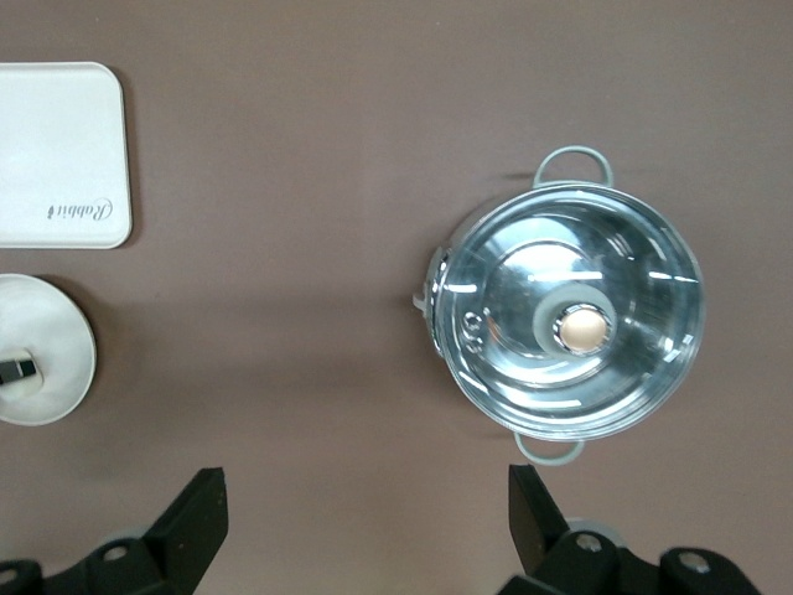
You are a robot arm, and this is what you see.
Identify whether the pot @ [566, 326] is left or right of the gripper in the image.
right

If we only count the gripper's forward direction, how far is the pot from the fingertips, in millimeters? Just the number.
235

vertical gripper-frame offset to the pot, in millimeters? Just the number. Count up as positive.
10

